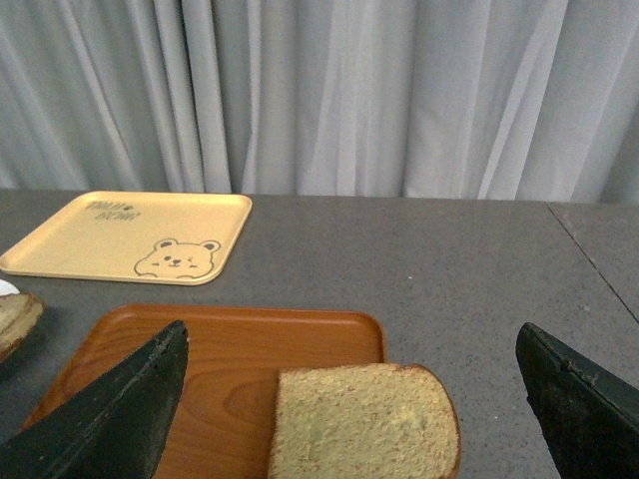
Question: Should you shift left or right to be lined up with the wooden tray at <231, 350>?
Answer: left

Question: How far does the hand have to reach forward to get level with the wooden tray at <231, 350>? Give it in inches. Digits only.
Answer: 8.6

